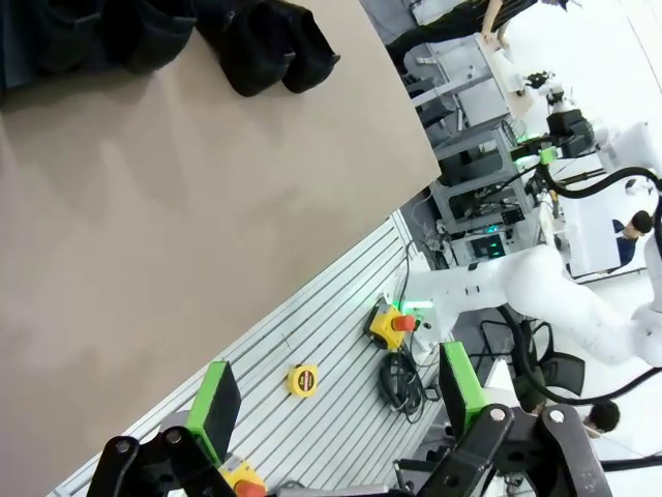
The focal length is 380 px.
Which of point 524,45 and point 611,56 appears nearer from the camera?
point 611,56

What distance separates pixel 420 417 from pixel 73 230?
2.976ft

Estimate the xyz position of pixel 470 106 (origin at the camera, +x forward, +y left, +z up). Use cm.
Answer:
(377.6, -153.0, 166.4)

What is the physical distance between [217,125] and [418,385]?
0.762 m

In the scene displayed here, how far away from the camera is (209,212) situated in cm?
46.6

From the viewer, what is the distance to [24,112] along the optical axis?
0.296 metres

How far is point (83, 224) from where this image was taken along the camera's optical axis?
0.345 m

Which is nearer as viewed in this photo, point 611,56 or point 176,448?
point 176,448

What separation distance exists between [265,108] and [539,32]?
3.641 m

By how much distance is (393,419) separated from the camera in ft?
2.844

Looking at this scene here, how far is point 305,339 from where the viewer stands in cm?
72.4

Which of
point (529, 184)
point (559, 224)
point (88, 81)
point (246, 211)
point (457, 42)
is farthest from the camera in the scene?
point (457, 42)

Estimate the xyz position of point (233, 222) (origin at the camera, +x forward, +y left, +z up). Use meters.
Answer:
(0.491, 0.134, 0.045)

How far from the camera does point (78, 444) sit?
0.290 meters

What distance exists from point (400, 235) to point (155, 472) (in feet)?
3.194

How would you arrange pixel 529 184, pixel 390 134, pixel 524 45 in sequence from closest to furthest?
1. pixel 390 134
2. pixel 529 184
3. pixel 524 45

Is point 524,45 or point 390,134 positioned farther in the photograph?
point 524,45

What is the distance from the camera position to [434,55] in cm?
359.0

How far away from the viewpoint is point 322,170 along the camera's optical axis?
63.7 cm

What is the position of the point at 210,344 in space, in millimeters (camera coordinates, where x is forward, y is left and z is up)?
(435, 149, -108)

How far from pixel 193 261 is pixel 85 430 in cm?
24.0

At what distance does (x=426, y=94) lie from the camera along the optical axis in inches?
93.33

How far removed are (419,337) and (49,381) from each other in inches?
33.33
